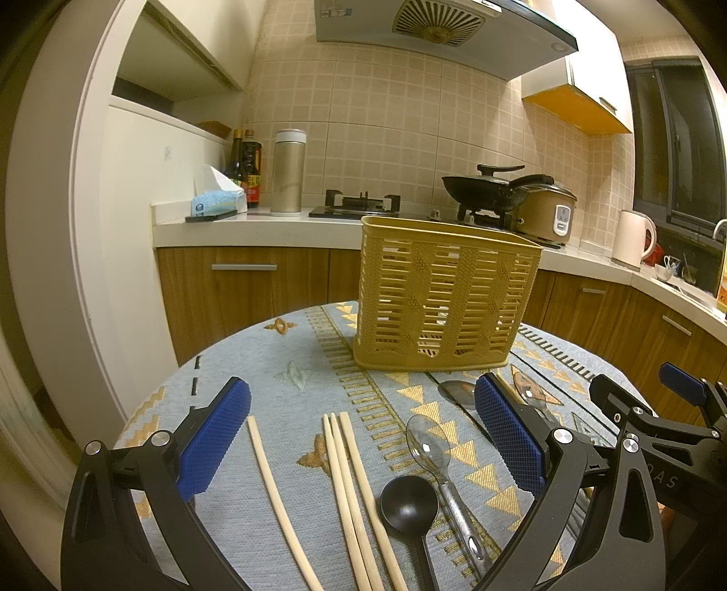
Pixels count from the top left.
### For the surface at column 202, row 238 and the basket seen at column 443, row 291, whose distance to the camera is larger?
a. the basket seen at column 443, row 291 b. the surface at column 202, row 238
b

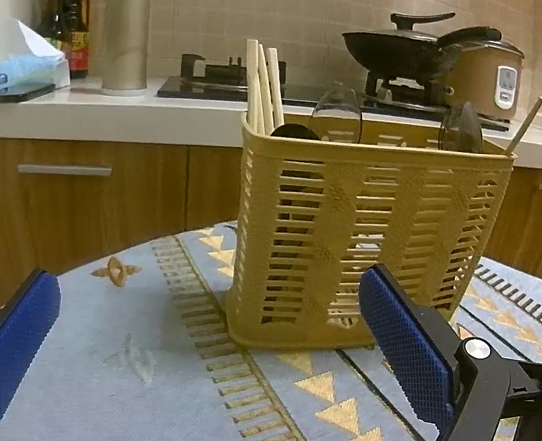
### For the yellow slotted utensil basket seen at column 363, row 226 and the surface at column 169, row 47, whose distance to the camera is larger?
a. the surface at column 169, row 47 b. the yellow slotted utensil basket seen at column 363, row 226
a

